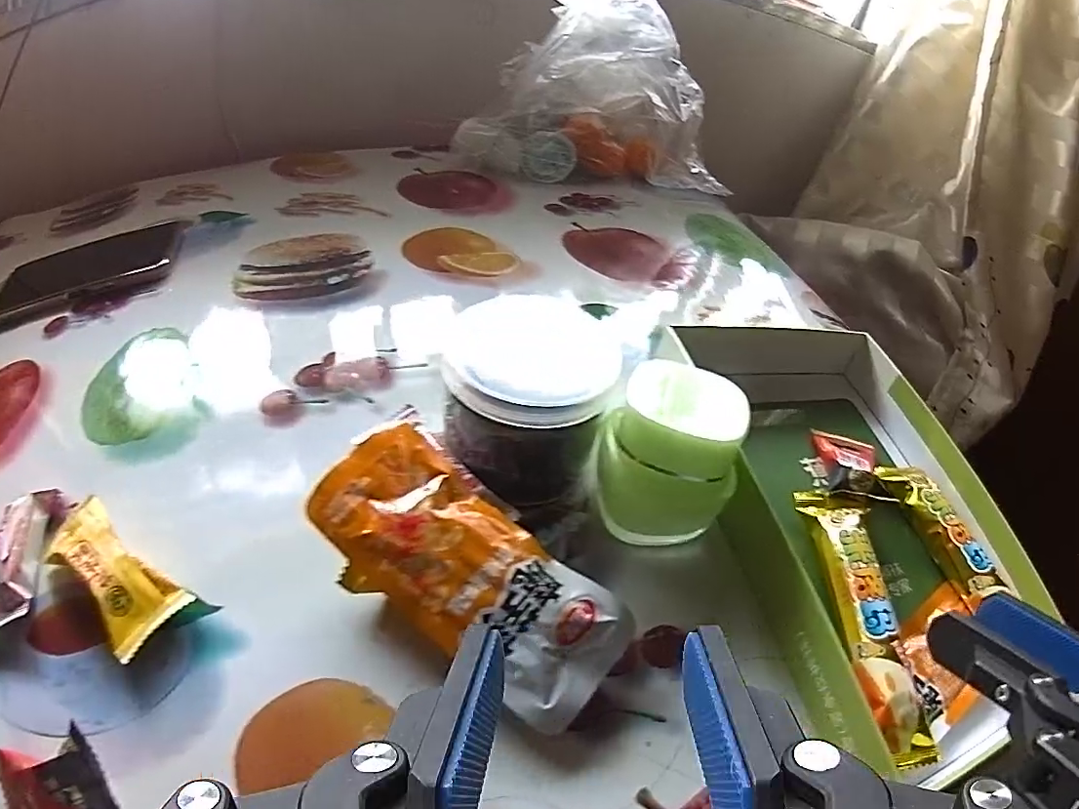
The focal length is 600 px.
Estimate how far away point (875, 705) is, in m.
0.20
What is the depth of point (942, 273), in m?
0.60
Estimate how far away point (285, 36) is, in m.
0.38
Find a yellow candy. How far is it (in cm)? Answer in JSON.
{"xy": [115, 581], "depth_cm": 17.1}
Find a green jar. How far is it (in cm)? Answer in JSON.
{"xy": [671, 461], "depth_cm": 21.5}
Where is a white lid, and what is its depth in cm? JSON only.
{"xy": [528, 412], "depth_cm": 21.2}
